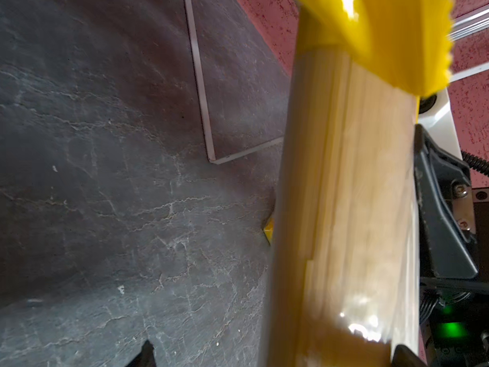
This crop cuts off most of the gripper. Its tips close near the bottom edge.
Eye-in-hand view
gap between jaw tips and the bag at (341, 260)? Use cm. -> 4.5 centimeters.
